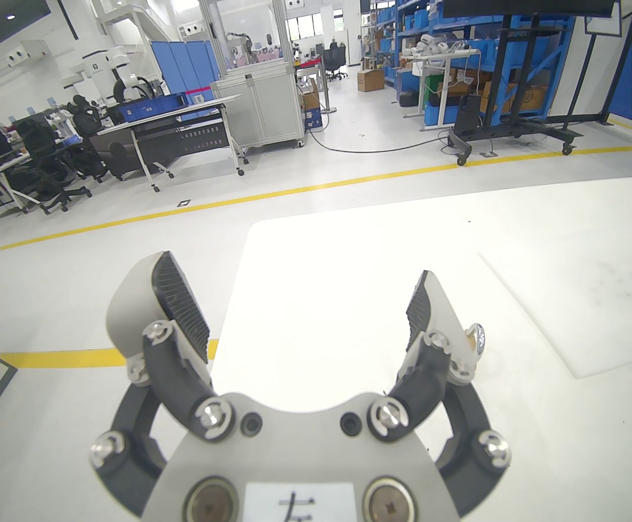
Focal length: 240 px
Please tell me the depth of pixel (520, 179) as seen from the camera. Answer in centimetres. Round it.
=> 169
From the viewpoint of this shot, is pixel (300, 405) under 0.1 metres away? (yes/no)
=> no
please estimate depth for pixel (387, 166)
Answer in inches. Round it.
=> 89
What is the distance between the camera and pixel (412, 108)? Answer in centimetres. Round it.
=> 352
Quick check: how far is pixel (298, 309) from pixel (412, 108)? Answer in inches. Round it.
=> 170
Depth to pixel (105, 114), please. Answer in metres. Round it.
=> 2.79
